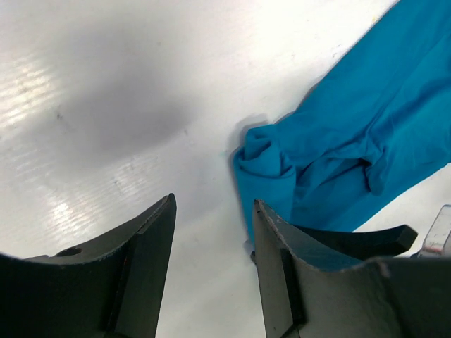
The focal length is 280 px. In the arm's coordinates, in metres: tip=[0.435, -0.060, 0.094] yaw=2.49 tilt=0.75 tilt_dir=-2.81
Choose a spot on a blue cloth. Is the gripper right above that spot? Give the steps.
Blue cloth: pixel (367, 136)
Going straight down, the gripper lands at: (170, 167)
Gap right in the image: about 0.221 m
Gap up in the image: about 0.012 m
Image right, in the arm's axes = (cos(yaw), sin(yaw)) = (cos(2.49), sin(2.49)) = (-0.795, 0.606)
Image up, in the arm's axes = (-sin(yaw), cos(yaw)) = (-0.606, -0.795)
Move = gap right * image right + gap up * image up = 0.221 * (-0.795, 0.606) + 0.012 * (-0.606, -0.795) = (-0.183, 0.124) m
Goal = tip + move = (0.435, -0.060) + (-0.183, 0.124) = (0.252, 0.064) m
Distance to move = sqrt((-0.183)^2 + 0.124^2) = 0.221 m
Lined up (within 0.02 m)? 0.221 >= 0.02, so no
